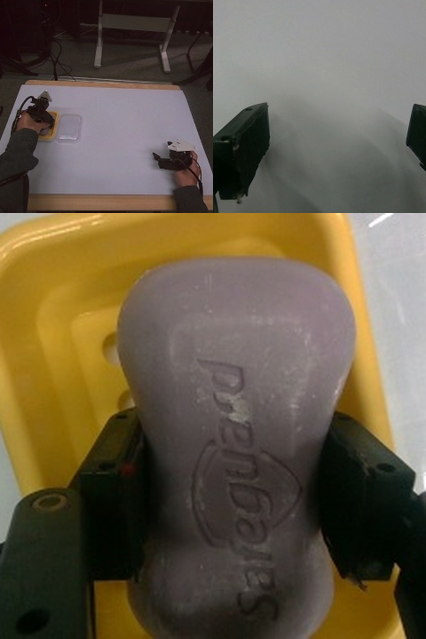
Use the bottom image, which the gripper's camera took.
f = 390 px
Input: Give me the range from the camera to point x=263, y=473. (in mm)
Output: ~72 millimeters
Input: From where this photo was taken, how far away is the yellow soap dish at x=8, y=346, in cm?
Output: ~8.8 centimeters
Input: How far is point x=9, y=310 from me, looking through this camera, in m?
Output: ~0.090 meters
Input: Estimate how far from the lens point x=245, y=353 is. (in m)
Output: ~0.070 meters
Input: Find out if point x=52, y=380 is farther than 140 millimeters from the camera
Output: no
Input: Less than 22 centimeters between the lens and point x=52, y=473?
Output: yes
